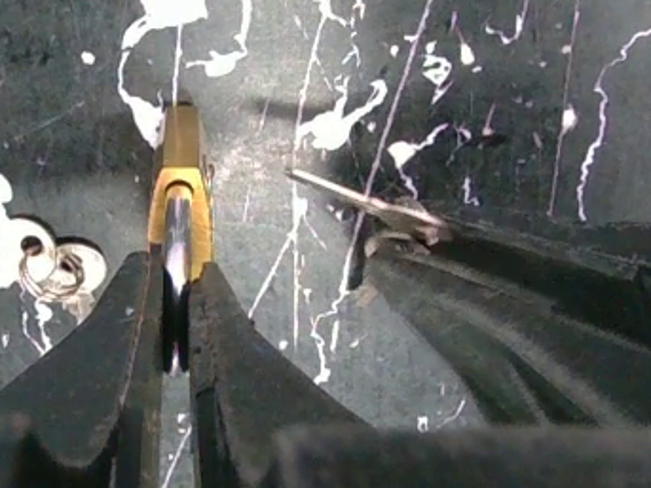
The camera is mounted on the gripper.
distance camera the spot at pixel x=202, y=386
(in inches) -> Maybe 3.5in.
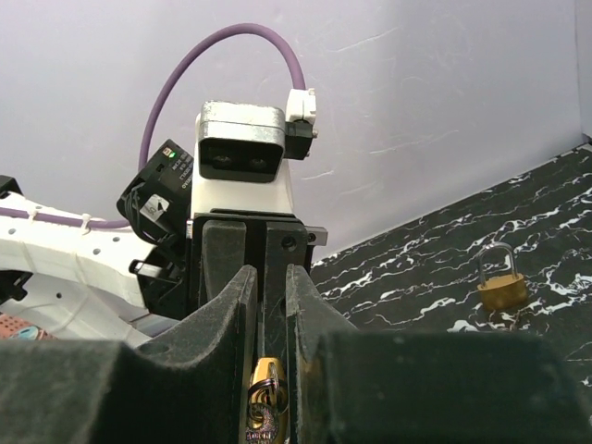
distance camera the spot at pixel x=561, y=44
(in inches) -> Maybe 26.0in.
